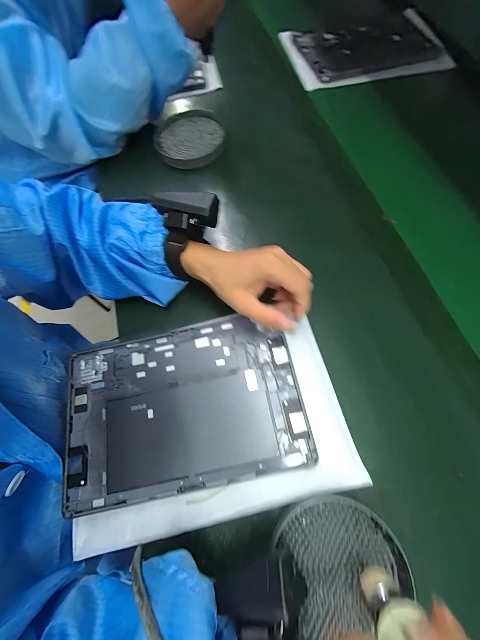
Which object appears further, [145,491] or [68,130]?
[68,130]

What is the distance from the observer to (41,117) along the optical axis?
0.351 metres

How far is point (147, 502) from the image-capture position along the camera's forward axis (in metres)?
0.236

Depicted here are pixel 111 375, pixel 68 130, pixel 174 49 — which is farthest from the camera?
pixel 68 130

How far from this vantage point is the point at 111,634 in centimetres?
19.6

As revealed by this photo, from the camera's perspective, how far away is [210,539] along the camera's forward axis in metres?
0.227

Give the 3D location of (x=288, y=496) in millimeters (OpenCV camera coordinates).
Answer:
(46, 167, 229)

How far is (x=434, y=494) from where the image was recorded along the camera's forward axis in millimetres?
231

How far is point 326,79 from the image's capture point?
45.2cm

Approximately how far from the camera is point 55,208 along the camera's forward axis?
26.6 centimetres

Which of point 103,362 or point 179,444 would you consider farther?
point 103,362

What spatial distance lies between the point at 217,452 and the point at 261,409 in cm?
6.3

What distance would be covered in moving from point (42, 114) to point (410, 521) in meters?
0.662

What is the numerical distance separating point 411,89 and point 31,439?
842 millimetres

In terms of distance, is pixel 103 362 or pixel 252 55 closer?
pixel 103 362

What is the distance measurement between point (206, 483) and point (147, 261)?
23.9 centimetres

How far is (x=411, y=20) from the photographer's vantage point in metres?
0.487

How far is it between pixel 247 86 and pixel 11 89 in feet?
1.268

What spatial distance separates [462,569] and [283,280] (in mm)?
288

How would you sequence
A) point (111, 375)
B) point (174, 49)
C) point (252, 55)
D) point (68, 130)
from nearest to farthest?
point (111, 375) < point (174, 49) < point (68, 130) < point (252, 55)

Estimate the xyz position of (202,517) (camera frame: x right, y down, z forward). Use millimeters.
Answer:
(-35, 187, 230)

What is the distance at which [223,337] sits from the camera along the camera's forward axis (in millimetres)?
291

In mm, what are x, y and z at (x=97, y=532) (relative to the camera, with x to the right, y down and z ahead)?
(-139, 207, 236)
